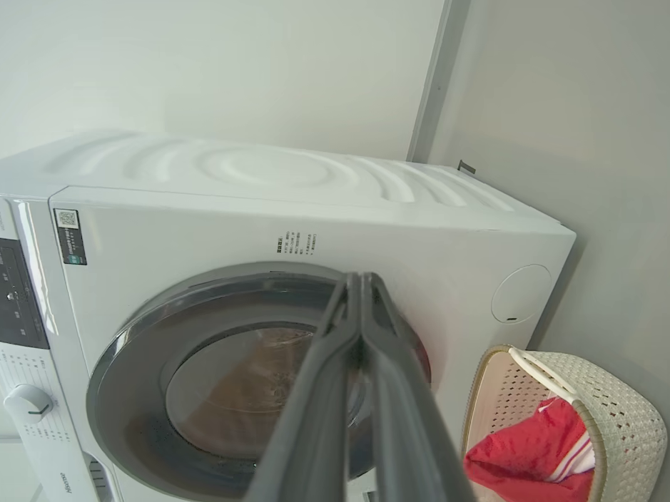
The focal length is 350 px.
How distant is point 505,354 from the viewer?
493 mm

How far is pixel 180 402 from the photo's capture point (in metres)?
0.495

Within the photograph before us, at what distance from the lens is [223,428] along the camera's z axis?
0.549m

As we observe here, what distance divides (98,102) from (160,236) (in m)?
0.646

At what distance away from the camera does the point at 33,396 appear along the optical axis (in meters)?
0.451

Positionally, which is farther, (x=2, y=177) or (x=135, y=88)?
(x=135, y=88)

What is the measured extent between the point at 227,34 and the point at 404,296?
722 millimetres

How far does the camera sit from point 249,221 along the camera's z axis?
411mm

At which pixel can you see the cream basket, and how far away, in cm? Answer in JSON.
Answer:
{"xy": [633, 416], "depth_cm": 36.7}

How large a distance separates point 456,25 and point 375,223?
2.289 feet

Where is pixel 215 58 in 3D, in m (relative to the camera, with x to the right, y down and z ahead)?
(-0.270, -0.437, 0.829)

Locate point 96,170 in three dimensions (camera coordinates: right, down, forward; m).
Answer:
(-0.304, -0.103, 0.460)

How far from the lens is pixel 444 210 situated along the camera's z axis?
490 mm

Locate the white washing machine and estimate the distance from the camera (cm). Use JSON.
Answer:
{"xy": [290, 209], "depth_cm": 43.3}

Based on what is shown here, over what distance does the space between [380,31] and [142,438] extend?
3.080ft

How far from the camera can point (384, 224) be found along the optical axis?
430 millimetres

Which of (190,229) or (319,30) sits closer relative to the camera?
(190,229)

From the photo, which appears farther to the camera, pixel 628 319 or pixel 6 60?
pixel 6 60

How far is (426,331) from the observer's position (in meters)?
0.492

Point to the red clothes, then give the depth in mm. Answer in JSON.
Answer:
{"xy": [525, 458], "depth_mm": 426}
